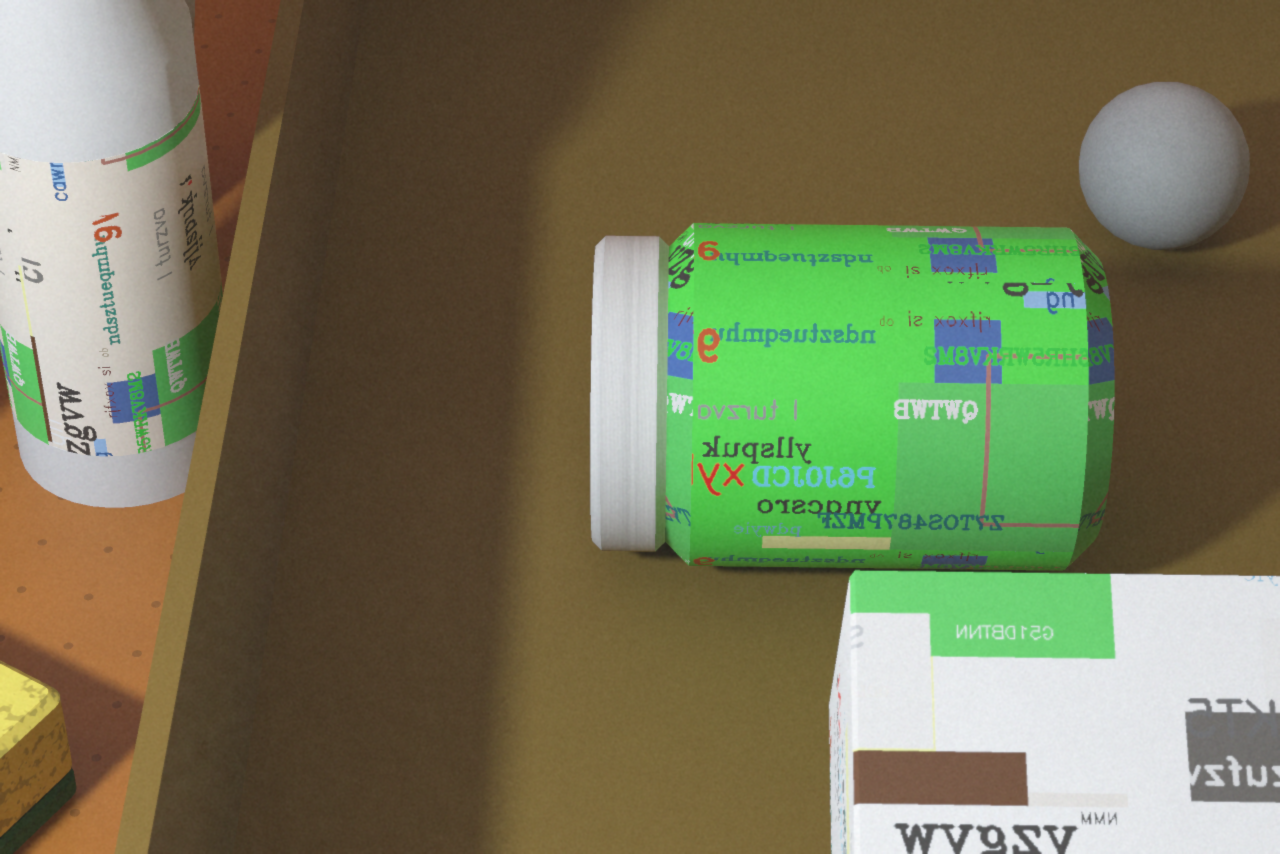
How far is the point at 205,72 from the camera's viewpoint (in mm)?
761

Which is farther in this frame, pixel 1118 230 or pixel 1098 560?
pixel 1118 230

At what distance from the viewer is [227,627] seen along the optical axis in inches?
21.57

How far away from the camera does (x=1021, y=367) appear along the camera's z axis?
0.57 meters

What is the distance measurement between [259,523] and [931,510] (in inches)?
5.30

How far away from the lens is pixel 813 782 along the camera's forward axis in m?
0.57

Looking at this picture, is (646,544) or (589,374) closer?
(646,544)

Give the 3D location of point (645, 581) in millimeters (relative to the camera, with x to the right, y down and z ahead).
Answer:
(1, 32, 615)

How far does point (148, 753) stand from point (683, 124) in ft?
1.00

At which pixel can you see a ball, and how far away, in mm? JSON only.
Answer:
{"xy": [1164, 165], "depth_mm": 674}

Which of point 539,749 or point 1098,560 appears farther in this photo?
point 1098,560

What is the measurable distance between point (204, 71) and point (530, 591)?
21.5 centimetres

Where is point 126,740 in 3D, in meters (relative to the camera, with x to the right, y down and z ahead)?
(-0.102, 0.063, 0.585)

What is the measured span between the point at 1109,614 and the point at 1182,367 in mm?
231

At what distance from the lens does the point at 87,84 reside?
1.854 feet

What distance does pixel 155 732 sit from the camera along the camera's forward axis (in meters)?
0.48

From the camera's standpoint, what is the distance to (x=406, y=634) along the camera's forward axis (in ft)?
1.98

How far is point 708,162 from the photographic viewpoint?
727 millimetres
